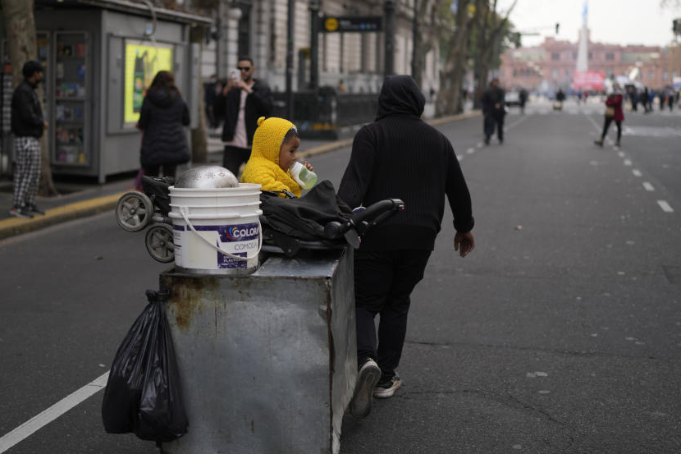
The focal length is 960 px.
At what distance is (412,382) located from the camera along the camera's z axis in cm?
554

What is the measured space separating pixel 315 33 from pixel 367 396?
29.3 metres

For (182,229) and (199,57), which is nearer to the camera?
(182,229)

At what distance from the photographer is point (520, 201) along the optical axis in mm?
14180

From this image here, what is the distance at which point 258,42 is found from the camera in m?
40.2

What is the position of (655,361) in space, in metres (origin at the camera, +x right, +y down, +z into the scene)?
(1.95, 0.83, 5.94)

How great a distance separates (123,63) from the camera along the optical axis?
15.2 metres

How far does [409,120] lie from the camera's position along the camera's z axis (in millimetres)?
4819

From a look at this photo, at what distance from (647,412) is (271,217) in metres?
2.37

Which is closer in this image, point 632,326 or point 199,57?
point 632,326

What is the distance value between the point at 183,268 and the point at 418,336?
315cm

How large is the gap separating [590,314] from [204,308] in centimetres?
427

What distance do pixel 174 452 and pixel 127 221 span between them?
3.15ft

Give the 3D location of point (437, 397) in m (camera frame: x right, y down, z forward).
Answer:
(0.53, 0.93, 5.24)

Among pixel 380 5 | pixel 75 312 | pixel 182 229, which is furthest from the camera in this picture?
pixel 380 5

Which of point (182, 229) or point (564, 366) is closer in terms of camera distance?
point (182, 229)

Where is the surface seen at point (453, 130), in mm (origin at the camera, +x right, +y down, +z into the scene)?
(4315, -3672, 36840)

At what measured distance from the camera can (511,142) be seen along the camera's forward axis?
29.1 meters

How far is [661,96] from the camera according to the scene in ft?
257

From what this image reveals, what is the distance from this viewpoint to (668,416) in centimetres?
494

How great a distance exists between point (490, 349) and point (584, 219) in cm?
644

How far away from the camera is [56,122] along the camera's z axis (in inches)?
588

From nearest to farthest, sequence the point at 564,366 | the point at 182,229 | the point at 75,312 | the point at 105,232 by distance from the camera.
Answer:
the point at 182,229, the point at 564,366, the point at 75,312, the point at 105,232
